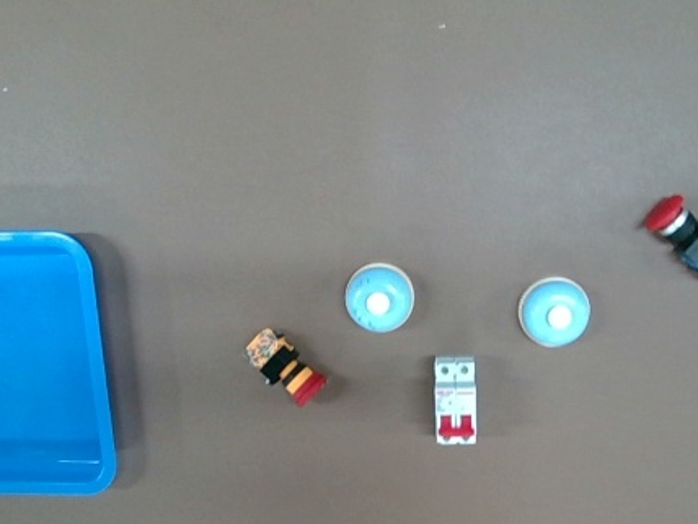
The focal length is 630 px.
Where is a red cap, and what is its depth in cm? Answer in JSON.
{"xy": [669, 208], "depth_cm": 53.6}
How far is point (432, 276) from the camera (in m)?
0.59
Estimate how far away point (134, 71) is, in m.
0.57
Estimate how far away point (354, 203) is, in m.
0.58
